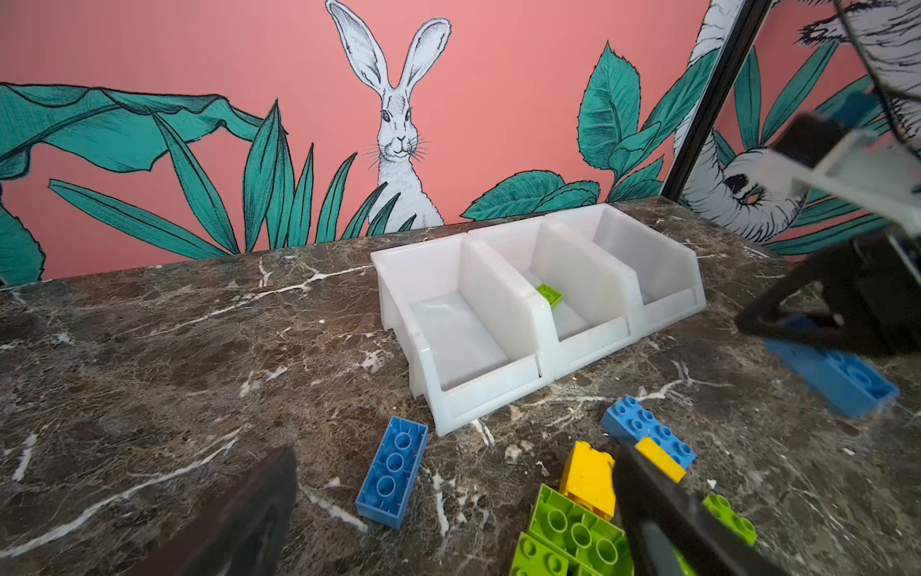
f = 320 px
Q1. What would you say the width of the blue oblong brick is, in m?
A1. 0.037

